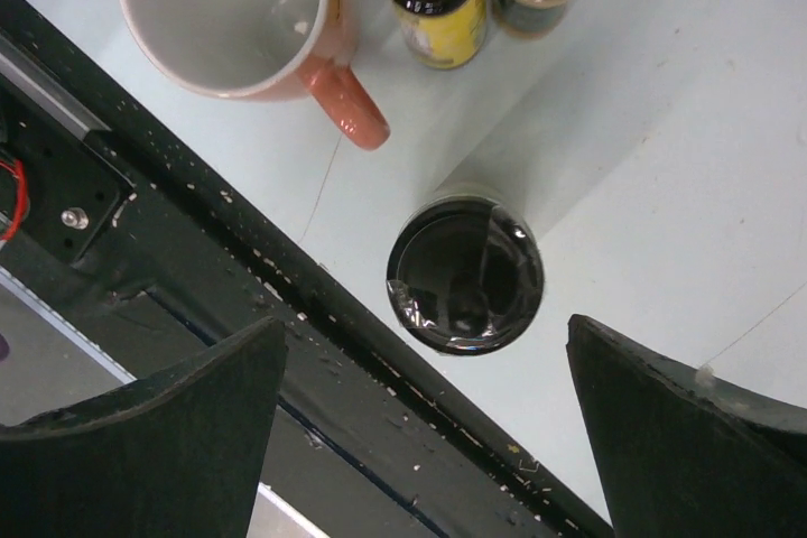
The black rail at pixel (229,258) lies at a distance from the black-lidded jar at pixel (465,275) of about 7.5 inches.
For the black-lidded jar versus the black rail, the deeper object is the black rail.
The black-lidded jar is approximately 2.4 inches in width.
